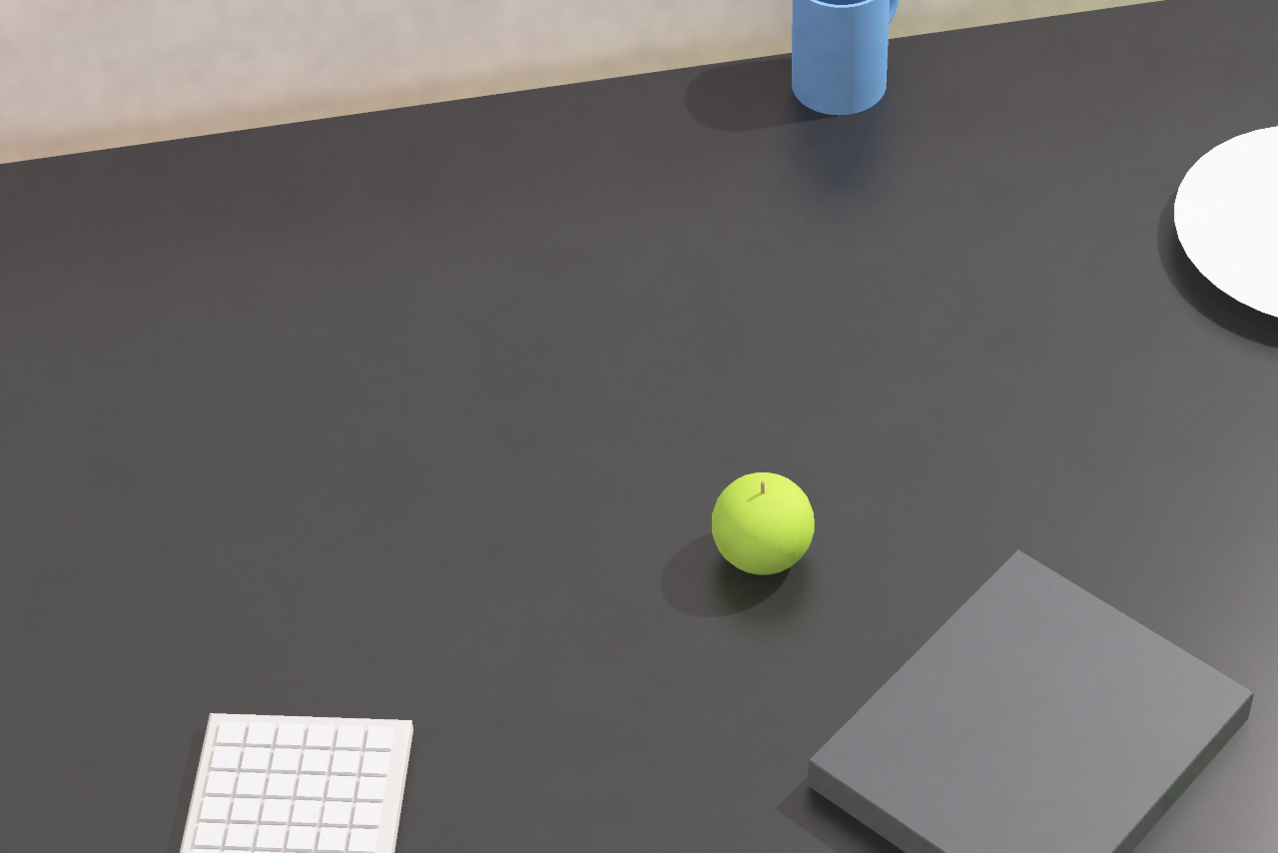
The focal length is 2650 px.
Q: Estimate the camera's range to the box near 1030,727. Round it.
A: 1.6 m
Q: How far back from the lens is the spot at pixel 307,455? Round it.
A: 1.9 m
Q: Say whether the spot at pixel 887,800 is located less than 1 m from the camera that shot this.
A: No
Q: Checking: how far is the spot at pixel 66,820 from my camera right now? Round it.
A: 1.7 m
Q: What's the spatial distance between the box near 1030,727 and the spot at pixel 307,455? Round it.
A: 0.5 m
Q: What's the distance from my viewpoint to the spot at pixel 382,634? Round it.
A: 1.7 m
